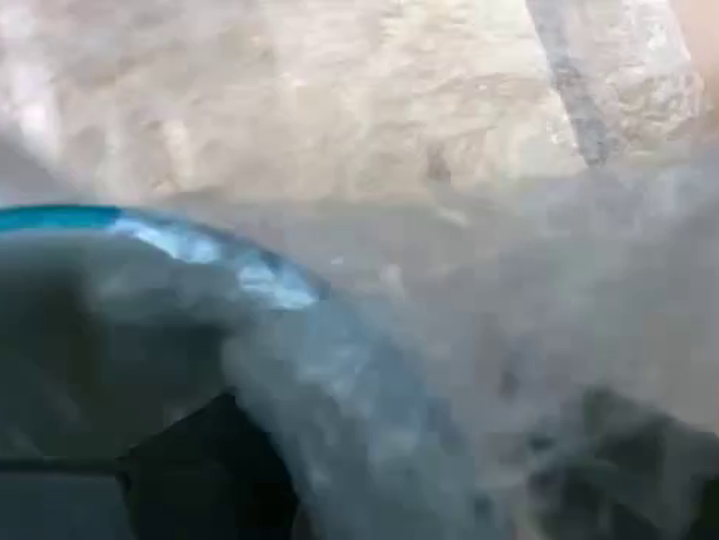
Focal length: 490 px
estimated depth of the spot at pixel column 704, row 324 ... 17 cm
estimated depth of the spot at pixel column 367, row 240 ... 15 cm
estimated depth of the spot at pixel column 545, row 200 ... 16 cm
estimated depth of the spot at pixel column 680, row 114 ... 16 cm
